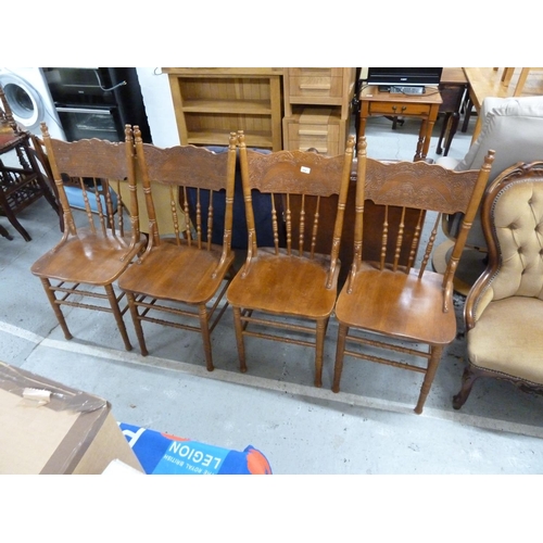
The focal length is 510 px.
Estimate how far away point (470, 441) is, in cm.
204.8
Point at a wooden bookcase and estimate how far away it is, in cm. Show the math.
Position in the image: (227, 104)
Endpoints: (172, 97), (281, 112)
Size in pixels = sqrt((281 - 172)^2 + (112 - 97)^2) = 110 px
Real size ≈ 69.0 cm
Distance = focal length * real size / size in pixels = 510 * 69.0 / 110 = 319.9 cm
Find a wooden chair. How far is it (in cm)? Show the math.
Position in the image: (406, 287)
Endpoints: (415, 411), (424, 163)
Size in pixels = sqrt((424 - 415)^2 + (411 - 163)^2) = 248 px
Real size ≈ 95.9 cm
Distance = focal length * real size / size in pixels = 510 * 95.9 / 248 = 197.2 cm
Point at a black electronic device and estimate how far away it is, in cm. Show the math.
Position in the image: (403, 77)
Endpoints: (367, 77), (440, 76)
Size in pixels = sqrt((440 - 367)^2 + (77 - 76)^2) = 73 px
Real size ≈ 43.4 cm
Distance = focal length * real size / size in pixels = 510 * 43.4 / 73 = 303.2 cm
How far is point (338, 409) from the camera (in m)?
2.174
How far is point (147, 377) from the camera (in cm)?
232.0
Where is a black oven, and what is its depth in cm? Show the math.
Position in the image: (97, 101)
Endpoints: (49, 86), (146, 117)
Size in pixels = sqrt((146 - 49)^2 + (117 - 86)^2) = 102 px
Real size ≈ 69.1 cm
Distance = focal length * real size / size in pixels = 510 * 69.1 / 102 = 345.5 cm
